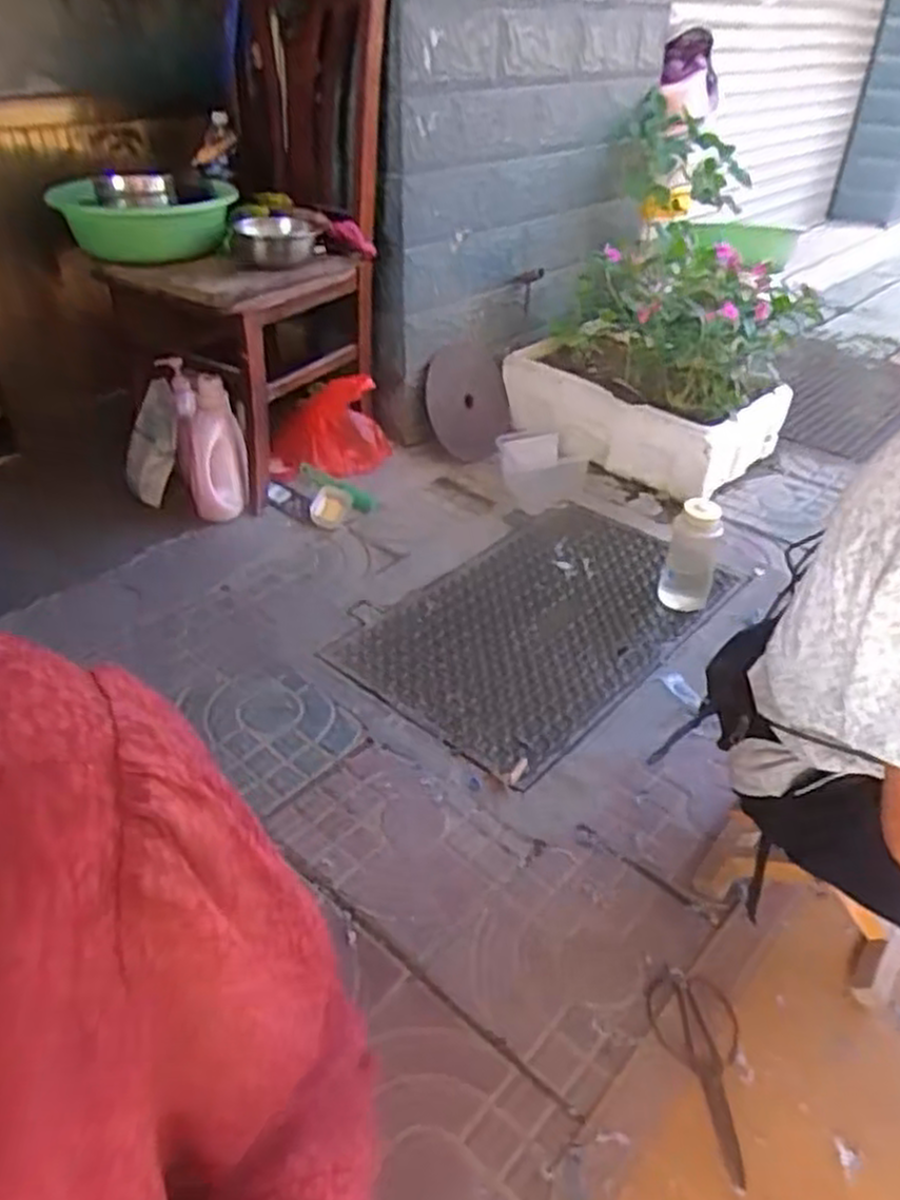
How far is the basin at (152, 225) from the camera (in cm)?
149.3
